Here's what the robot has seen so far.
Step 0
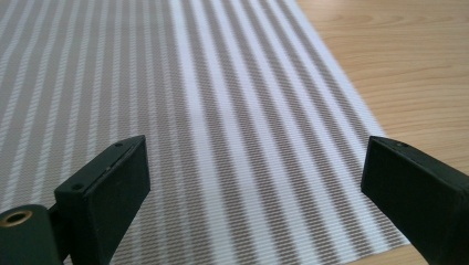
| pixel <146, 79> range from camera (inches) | 7.3 |
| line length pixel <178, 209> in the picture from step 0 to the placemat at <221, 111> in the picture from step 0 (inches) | 3.0 |
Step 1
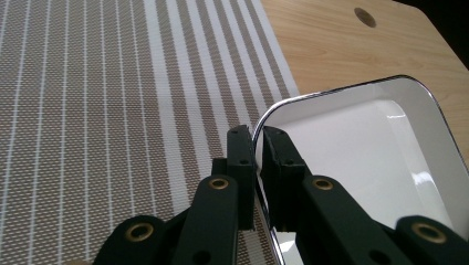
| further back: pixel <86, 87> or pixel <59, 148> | pixel <86, 87> |
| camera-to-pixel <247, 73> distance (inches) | 9.5 |
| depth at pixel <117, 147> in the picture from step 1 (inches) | 6.4 |
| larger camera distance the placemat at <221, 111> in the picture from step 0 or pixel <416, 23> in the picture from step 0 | pixel <416, 23> in the picture from step 0 |
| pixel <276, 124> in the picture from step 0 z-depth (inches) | 7.0 |
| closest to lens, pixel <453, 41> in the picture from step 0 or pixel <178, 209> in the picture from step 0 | pixel <178, 209> in the picture from step 0 |
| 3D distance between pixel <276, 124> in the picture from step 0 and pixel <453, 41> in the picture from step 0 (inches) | 11.2 |
